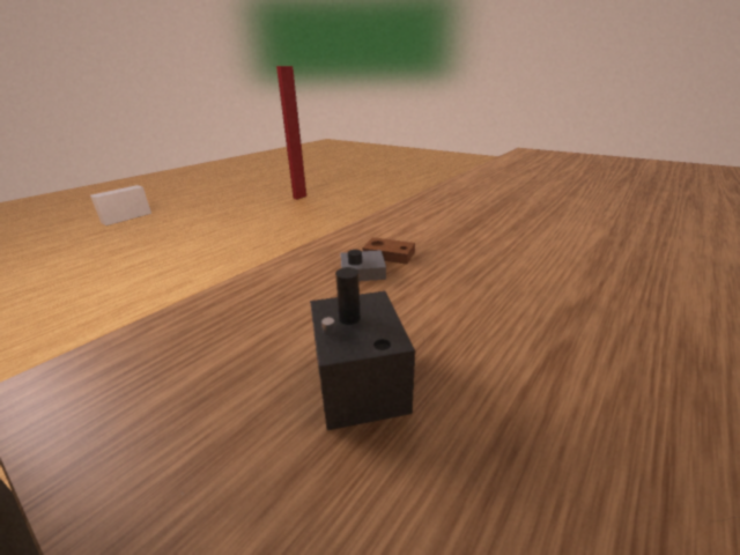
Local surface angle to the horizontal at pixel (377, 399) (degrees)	90 deg
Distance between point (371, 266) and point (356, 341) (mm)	240 mm
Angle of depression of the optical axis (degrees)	29 deg
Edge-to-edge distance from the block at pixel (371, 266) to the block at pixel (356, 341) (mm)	150 mm
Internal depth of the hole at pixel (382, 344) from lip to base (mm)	5 mm
